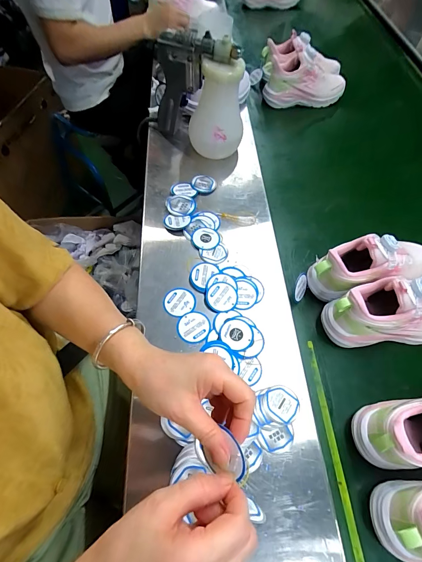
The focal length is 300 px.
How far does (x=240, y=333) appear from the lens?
43.4cm

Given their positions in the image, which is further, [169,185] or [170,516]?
[169,185]

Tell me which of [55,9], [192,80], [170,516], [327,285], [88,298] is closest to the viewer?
[170,516]

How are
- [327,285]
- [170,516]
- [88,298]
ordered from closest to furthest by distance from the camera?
1. [170,516]
2. [88,298]
3. [327,285]

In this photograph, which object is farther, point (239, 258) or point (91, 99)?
point (91, 99)

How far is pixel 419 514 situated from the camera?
0.29 meters

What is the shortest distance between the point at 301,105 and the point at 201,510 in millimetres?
839

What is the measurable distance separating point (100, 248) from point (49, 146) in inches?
19.46

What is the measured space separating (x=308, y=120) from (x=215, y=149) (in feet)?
1.00

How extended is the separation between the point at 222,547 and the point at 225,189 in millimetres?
530

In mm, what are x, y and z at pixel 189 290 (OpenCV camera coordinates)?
(-34, 15, 473)

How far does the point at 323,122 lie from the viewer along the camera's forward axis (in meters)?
0.75

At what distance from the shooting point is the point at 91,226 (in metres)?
1.07

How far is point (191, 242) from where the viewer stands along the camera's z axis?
0.52 metres

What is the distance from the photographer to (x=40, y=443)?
0.27 m

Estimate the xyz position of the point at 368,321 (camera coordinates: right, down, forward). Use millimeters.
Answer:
(215, 55, 409)

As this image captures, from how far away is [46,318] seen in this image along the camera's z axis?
334mm

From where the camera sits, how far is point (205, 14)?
0.78m

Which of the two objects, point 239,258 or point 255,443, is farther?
point 239,258

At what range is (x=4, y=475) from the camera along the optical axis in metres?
0.26

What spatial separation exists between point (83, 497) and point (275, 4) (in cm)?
133.4

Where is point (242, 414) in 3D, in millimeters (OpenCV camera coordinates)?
(27, 112, 250)

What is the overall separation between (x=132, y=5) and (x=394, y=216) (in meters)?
0.94
